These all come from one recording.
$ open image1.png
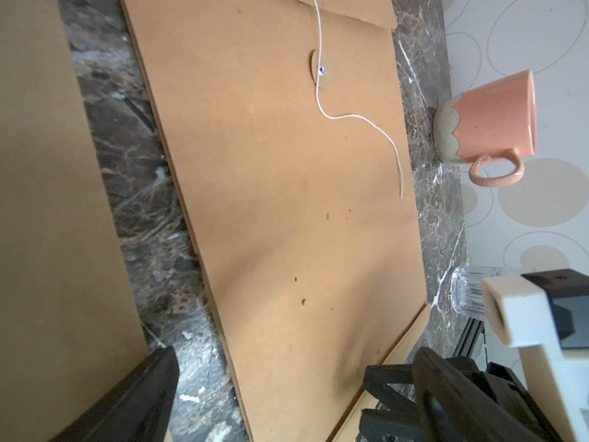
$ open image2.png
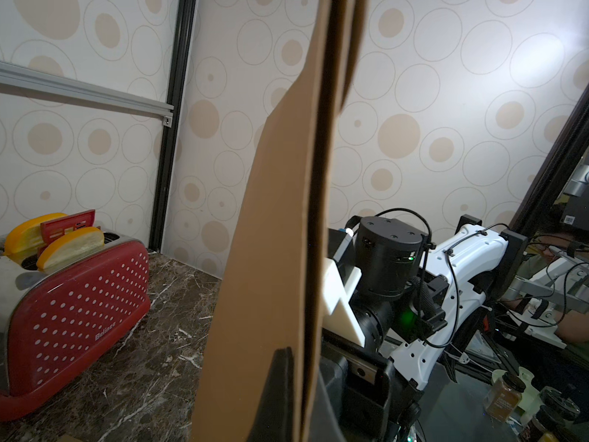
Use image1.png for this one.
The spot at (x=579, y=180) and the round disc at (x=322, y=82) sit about 44.7 cm from each other.
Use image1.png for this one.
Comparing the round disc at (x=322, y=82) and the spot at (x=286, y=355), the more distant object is the round disc at (x=322, y=82).
